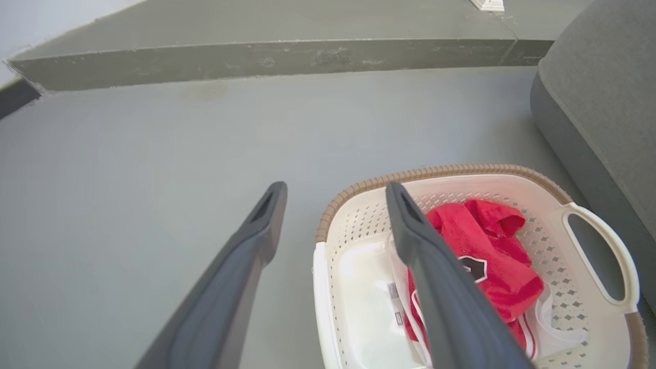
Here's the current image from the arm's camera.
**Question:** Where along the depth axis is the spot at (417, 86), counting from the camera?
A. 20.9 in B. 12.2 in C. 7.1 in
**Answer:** A

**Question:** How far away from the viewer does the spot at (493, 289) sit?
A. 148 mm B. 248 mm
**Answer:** B

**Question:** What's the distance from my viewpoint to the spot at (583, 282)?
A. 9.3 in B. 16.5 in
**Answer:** A

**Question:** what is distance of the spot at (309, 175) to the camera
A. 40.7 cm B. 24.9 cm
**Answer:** A

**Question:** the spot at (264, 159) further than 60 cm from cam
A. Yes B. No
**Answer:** B

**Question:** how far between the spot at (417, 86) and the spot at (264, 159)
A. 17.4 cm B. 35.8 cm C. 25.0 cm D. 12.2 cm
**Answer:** B

